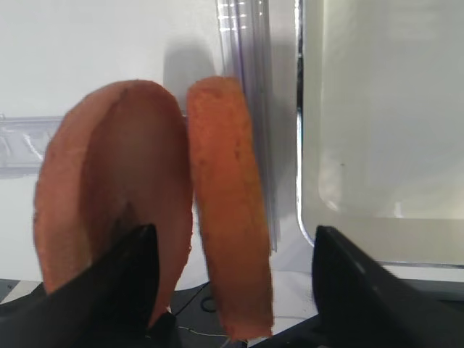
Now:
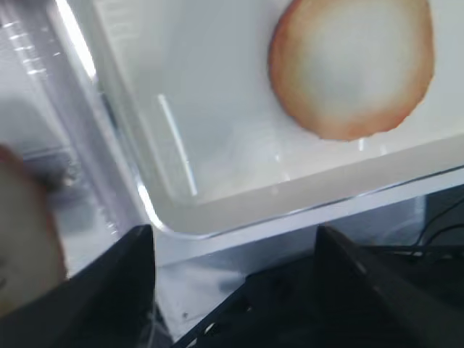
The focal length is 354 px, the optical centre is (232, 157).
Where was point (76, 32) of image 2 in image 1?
out of view
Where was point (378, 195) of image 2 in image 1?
out of view
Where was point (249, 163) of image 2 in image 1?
[437, 184]
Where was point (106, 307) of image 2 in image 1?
on the gripper
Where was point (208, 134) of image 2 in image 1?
[396, 135]
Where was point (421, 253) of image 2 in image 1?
out of view
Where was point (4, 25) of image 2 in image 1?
out of view
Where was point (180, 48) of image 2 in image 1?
[402, 17]
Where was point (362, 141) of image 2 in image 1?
out of view
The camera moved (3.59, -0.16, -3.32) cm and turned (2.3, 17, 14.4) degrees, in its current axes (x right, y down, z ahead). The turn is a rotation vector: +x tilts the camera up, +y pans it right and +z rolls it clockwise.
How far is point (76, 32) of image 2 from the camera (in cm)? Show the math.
Same point in image 1: out of view, so can't triangulate
Estimated depth ≈ 17.3 cm
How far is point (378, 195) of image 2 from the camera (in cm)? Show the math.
Same point in image 1: out of view, so can't triangulate
Estimated depth ≈ 26.7 cm
